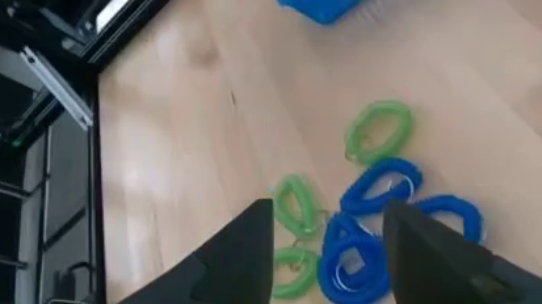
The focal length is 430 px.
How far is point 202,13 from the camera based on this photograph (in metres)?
0.614

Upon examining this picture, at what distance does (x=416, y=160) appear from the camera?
303 mm

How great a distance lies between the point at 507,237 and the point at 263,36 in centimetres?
34.3

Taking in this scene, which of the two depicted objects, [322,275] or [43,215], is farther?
[43,215]

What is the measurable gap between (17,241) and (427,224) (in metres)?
3.770

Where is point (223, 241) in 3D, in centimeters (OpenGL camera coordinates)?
(-0.9, -1.7, -7.9)

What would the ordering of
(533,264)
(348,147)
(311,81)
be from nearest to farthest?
(533,264) → (348,147) → (311,81)

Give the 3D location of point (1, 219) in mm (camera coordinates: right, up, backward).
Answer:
(-2007, -506, -3278)

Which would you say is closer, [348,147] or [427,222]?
[427,222]

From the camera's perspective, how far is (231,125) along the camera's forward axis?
1.510 feet

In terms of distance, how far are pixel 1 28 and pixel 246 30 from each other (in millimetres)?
426

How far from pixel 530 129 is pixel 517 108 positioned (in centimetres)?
1.8

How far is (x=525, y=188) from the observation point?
0.248 meters

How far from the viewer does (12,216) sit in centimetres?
336.0

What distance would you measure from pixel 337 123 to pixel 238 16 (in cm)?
25.4

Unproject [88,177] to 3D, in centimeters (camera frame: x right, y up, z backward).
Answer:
(-26.1, -3.7, -62.6)

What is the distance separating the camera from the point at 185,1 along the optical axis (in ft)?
2.183

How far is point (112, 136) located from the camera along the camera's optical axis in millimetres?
641

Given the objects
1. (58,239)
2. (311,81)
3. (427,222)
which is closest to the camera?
(427,222)

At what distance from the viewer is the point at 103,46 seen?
767 mm

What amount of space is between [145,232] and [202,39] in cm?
26.5

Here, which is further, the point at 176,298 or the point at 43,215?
the point at 43,215

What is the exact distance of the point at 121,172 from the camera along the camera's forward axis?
1.892ft
